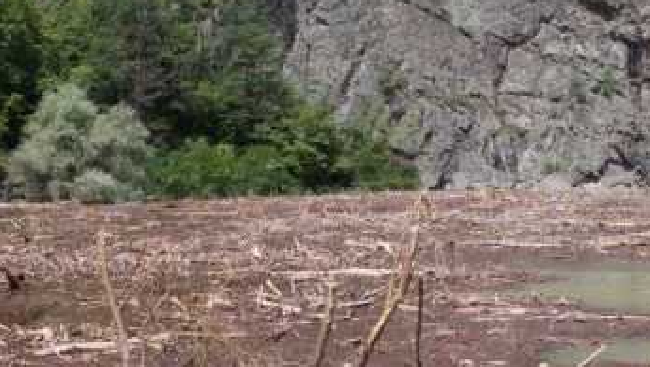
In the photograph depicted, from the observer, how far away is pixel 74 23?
53.6m

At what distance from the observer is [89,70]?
163 feet

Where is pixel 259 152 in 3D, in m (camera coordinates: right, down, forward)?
(-2.88, -1.37, 52.43)

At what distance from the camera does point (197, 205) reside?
125 ft

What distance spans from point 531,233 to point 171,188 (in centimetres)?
2159

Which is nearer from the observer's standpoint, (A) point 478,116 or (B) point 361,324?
(B) point 361,324

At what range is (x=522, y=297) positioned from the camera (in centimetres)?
1578

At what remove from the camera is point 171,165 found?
1880 inches

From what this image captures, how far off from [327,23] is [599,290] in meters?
50.6

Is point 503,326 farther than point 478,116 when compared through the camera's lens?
No

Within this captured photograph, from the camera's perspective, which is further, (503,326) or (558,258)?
(558,258)

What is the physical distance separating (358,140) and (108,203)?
22.7 m

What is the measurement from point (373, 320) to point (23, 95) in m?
35.1

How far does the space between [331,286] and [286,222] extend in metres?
20.2

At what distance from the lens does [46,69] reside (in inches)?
1903

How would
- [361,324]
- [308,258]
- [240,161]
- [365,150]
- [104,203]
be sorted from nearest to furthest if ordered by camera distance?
[361,324]
[308,258]
[104,203]
[240,161]
[365,150]

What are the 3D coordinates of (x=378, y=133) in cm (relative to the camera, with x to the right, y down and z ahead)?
(289, -268, 6308)

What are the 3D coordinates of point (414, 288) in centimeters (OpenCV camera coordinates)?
(127, 148, 1652)

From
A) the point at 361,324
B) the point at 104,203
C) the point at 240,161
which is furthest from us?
the point at 240,161

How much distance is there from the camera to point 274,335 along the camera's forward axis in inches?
491

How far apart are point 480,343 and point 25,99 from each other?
36.9 m

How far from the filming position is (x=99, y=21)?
53.2m

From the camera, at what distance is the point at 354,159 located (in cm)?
5848
